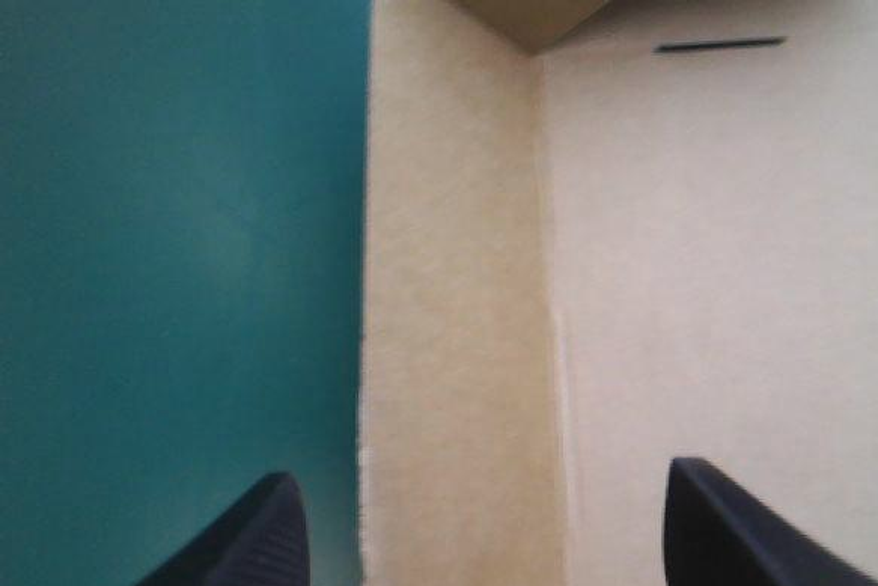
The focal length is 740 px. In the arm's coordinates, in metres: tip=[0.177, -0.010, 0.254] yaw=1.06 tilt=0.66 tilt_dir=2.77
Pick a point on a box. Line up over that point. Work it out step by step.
Box: at (643, 256)
Spot straight below the gripper: (534, 535)
Offset right in the picture ≈ 0.053 m
Offset up in the picture ≈ 0.118 m
Picture right, in the arm's axes = (cos(yaw), sin(yaw)) = (cos(1.06), sin(1.06)) = (0.489, 0.872)
Picture up, in the arm's axes = (-sin(yaw), cos(yaw)) = (-0.872, 0.489)
Move = offset right × picture right + offset up × picture up = 0.053 × (0.489, 0.872) + 0.118 × (-0.872, 0.489) = (-0.077, 0.104) m
New position = tip + move = (0.177, -0.010) + (-0.077, 0.104) = (0.100, 0.094) m
Length of the move = √((-0.077)² + 0.104²) = 0.129 m
Lined up already (within 0.02 m)? 0.129 ≥ 0.02, so no
